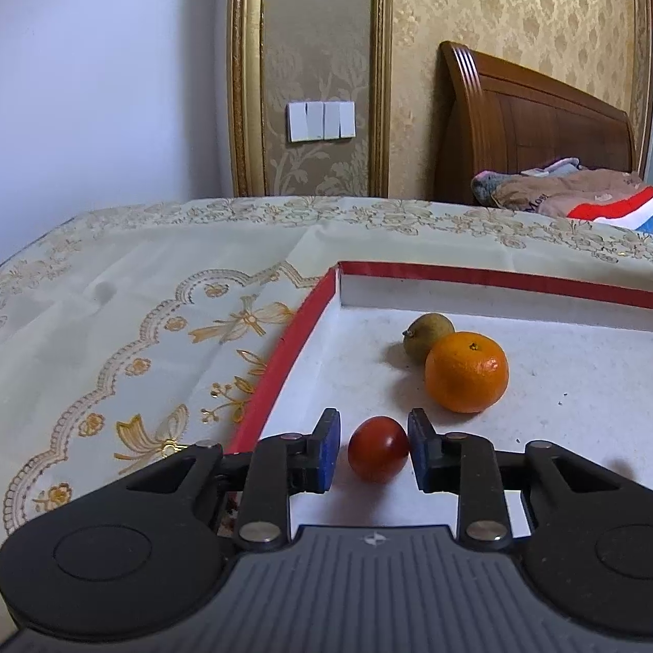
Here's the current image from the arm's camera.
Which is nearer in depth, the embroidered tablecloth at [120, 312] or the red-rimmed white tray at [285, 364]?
red-rimmed white tray
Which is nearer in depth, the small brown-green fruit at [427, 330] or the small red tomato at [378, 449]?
small red tomato
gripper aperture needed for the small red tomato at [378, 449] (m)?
0.026
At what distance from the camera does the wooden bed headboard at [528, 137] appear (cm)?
120.6
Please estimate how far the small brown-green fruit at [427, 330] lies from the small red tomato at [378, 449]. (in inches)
3.7
